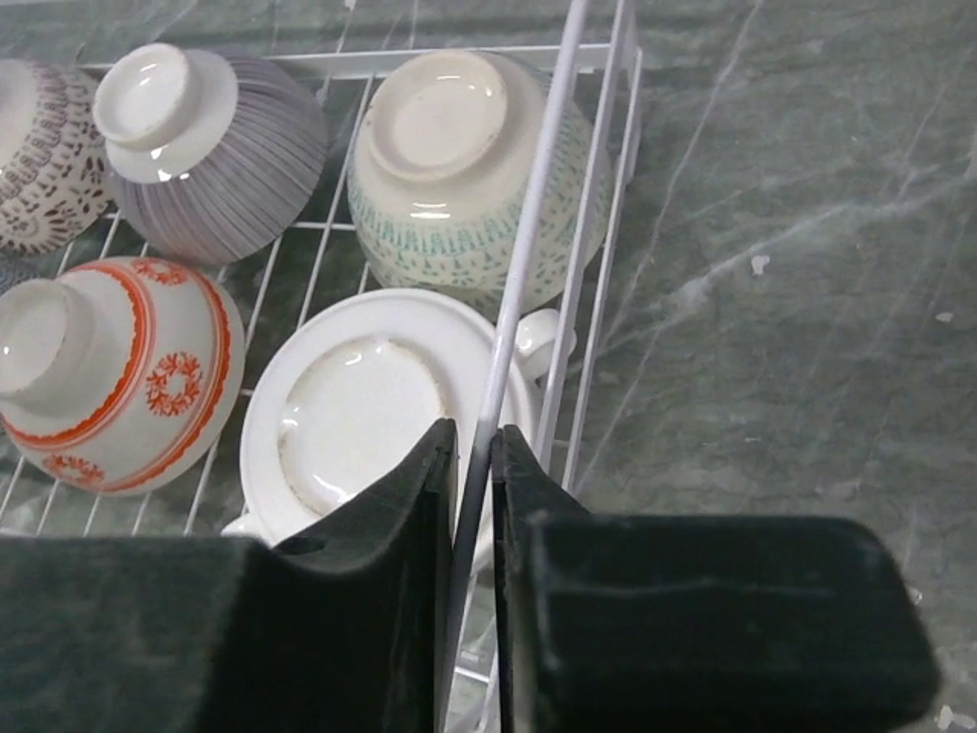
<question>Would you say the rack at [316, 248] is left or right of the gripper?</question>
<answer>I'm going with left.</answer>
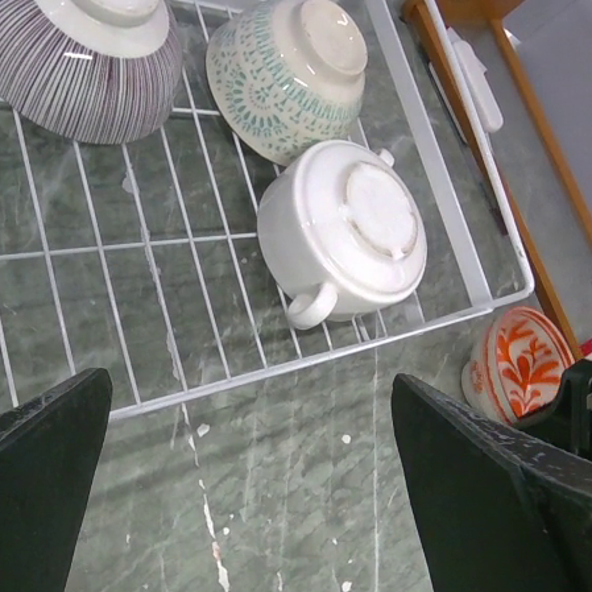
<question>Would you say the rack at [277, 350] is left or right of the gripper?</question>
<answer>I'm going with right.</answer>
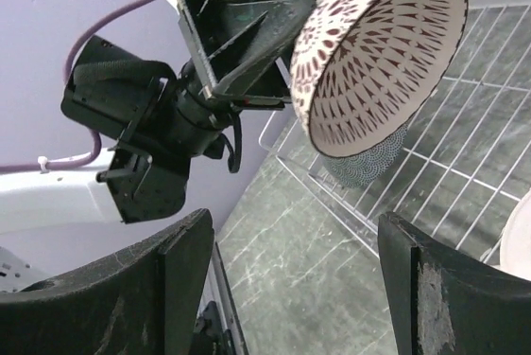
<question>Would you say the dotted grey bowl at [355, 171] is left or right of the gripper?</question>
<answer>I'm going with right.</answer>
